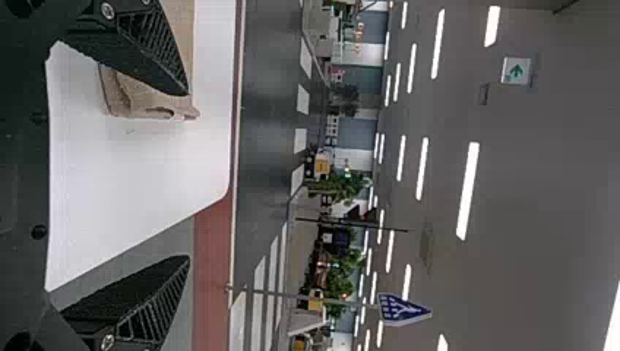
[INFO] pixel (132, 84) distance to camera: 0.31m
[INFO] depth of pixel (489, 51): 3.88m
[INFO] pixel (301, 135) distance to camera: 7.74m
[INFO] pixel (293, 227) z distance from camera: 6.99m
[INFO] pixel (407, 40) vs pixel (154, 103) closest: Pixel (154, 103)
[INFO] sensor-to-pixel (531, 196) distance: 2.74m
